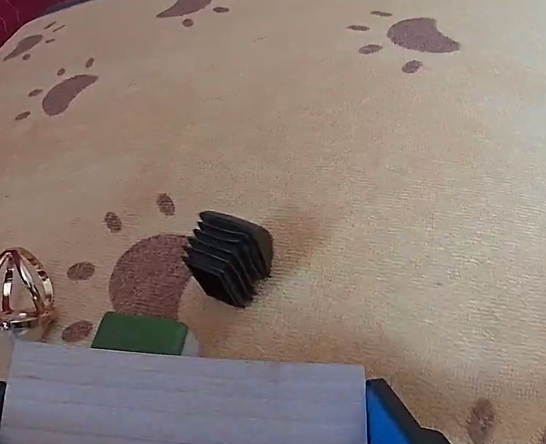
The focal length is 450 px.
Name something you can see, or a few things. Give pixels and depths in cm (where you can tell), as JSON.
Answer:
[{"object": "white block", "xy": [183, 422], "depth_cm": 9.5}, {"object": "gold ring", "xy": [20, 293]}, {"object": "paw-print cloth", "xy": [443, 196], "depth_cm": 16.2}]

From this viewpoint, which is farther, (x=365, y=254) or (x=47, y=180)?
(x=47, y=180)

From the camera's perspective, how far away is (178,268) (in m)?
0.161

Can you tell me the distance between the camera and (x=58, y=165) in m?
0.215

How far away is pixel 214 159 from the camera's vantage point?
194 millimetres

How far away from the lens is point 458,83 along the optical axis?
0.659ft

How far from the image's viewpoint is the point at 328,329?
0.452 feet

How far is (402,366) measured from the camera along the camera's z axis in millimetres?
126

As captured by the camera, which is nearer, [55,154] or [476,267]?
[476,267]

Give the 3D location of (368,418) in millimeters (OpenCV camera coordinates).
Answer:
(26, 48, 104)

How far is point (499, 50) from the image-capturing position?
216mm

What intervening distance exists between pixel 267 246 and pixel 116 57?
0.209 meters

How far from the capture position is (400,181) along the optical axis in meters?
0.169

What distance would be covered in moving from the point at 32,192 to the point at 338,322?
6.48 inches

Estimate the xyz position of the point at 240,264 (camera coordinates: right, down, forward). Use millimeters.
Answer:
(-9, 12, 132)

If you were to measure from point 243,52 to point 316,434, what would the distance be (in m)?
0.211

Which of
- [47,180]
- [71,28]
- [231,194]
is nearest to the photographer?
[231,194]
